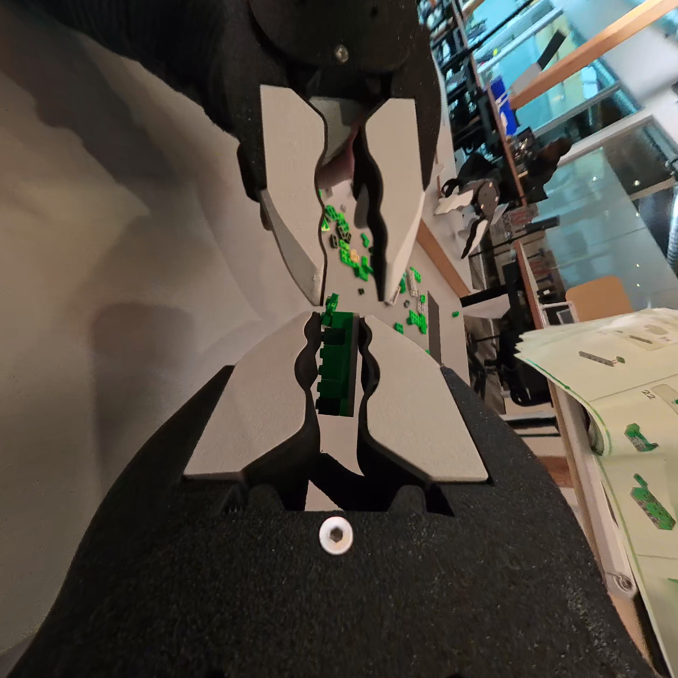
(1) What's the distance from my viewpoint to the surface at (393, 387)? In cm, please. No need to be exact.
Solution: approx. 9 cm
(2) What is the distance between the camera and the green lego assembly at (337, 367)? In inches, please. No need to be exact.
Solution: approx. 5 in
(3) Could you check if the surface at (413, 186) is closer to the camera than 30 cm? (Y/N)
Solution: Y
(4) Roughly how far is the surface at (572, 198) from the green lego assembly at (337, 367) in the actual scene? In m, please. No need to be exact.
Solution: approx. 5.96 m
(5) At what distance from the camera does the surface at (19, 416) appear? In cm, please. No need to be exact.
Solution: approx. 12 cm
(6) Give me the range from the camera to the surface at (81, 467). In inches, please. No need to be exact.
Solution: approx. 5 in
